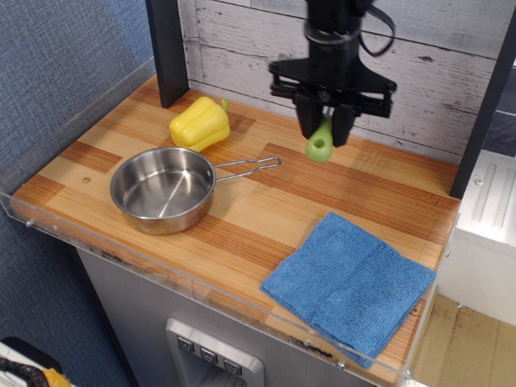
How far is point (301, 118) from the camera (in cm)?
41.5
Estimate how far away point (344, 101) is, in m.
0.39
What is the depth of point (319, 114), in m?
0.43
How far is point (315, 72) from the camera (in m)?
0.38
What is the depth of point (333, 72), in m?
0.37
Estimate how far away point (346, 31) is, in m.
0.34
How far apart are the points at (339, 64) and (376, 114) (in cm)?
5.7
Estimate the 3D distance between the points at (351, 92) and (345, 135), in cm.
4.0
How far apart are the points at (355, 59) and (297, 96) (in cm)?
5.5
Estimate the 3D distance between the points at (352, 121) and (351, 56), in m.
0.05
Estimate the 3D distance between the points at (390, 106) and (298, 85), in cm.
7.5
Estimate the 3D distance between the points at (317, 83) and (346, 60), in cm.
3.1
